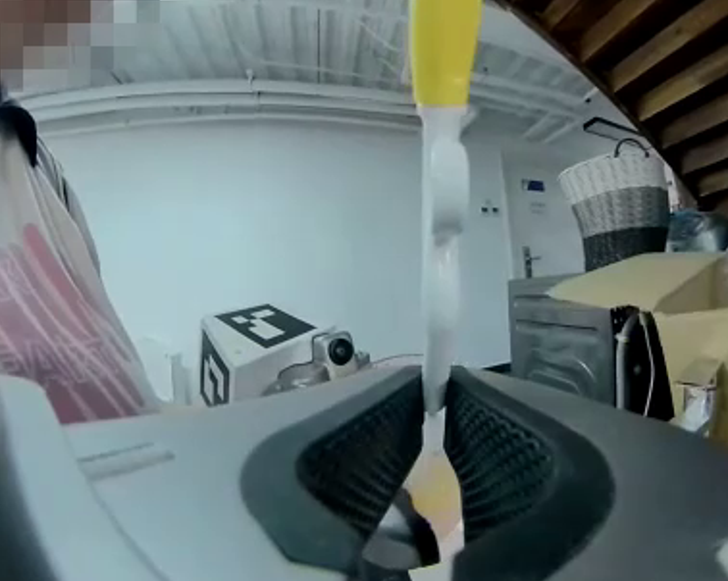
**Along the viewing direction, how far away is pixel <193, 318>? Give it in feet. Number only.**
7.5

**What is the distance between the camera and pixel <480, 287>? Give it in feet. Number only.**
8.1

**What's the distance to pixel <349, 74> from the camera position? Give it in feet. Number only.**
6.1

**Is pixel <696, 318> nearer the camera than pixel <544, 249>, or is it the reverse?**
pixel <696, 318>

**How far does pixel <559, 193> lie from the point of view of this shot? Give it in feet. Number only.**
8.1

